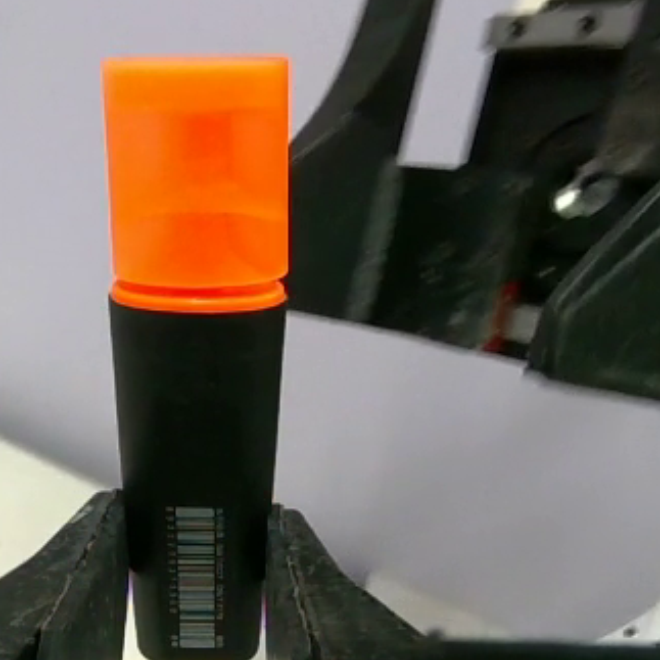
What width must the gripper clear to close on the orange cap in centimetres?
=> 2.6
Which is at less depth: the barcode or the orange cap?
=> orange cap
